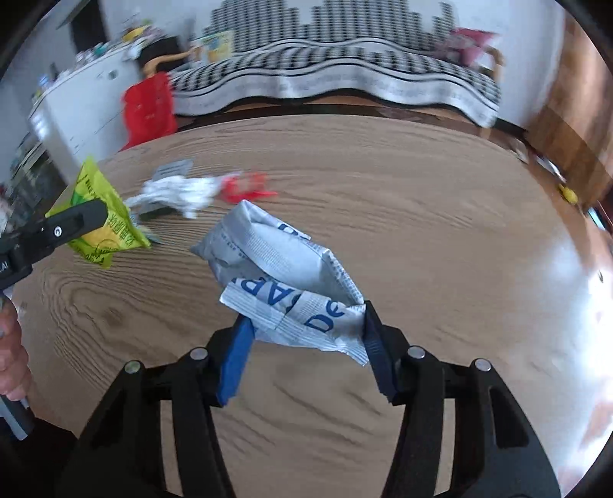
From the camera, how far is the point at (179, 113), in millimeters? 834 mm
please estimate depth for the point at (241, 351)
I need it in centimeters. 8.6 cm
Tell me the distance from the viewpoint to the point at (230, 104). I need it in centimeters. 80.6 cm
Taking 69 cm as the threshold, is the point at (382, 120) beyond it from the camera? No
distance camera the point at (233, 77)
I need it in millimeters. 718 mm
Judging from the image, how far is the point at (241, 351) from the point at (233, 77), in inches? 39.8 in
